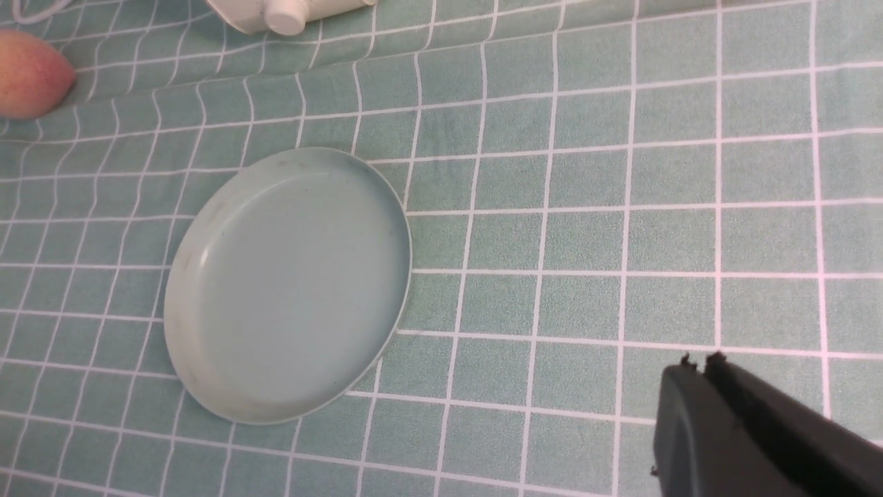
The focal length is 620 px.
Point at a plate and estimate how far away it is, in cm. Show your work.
Pixel: (290, 283)
Endpoints: (223, 417), (353, 156)
Span in pixels = √((353 − 223)² + (417 − 156)²) = 292 px
True span ≈ 19.8 cm
Distance = focal length × true span / span in pixels = 620 × 19.8 / 292 = 42.0 cm
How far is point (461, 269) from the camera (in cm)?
40.0
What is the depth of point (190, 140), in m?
0.531
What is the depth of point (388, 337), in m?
0.390
